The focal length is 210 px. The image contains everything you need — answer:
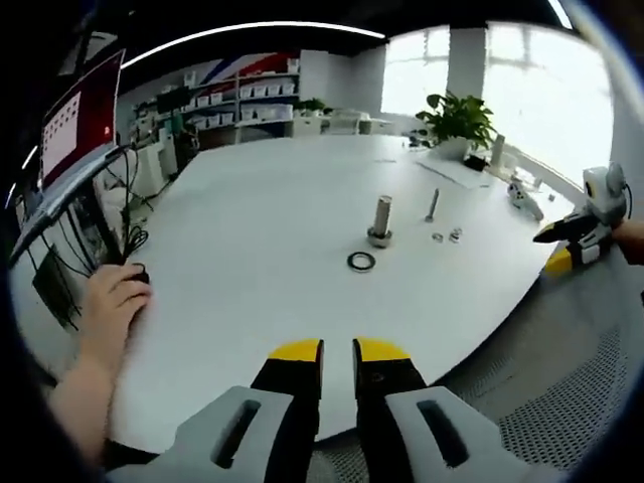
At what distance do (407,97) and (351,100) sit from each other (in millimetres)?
1826

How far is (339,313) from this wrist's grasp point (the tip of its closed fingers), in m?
0.083

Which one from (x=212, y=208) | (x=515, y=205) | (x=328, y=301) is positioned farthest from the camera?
(x=515, y=205)

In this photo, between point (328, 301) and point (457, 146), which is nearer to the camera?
point (328, 301)

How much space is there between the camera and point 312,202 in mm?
392

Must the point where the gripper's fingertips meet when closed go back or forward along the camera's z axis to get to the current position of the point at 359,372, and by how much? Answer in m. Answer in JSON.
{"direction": "back", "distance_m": 0.051}

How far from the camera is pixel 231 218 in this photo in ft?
1.113

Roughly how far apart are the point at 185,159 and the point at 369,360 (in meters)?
4.343

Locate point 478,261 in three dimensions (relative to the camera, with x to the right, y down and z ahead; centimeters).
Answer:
(22.1, 2.4, 27.3)

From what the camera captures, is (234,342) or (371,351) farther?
(234,342)

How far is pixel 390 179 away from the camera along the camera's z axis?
519 millimetres

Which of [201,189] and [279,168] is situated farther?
[279,168]

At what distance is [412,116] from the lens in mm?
2952

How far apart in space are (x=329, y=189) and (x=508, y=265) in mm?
379

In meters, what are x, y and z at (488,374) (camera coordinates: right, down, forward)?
(0.153, 0.129, 0.140)

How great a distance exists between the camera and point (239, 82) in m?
3.281

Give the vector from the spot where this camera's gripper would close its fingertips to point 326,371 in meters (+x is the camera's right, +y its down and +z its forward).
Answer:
(-0.004, 0.055, 0.031)

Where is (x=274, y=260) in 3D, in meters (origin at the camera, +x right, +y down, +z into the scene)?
(-0.076, 0.019, 0.263)

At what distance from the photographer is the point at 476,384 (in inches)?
5.32

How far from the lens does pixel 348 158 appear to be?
669 mm

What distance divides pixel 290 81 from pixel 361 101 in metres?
1.672

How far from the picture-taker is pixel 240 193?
0.425 metres

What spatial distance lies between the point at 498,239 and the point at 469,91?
2864 millimetres

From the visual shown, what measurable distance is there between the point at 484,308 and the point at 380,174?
0.441 meters

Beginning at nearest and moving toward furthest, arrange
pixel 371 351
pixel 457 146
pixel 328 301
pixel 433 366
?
pixel 371 351
pixel 433 366
pixel 328 301
pixel 457 146

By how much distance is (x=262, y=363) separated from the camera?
0.156m

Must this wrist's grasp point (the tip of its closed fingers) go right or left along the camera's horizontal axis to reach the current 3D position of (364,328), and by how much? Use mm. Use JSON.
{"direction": "right", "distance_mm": 31}
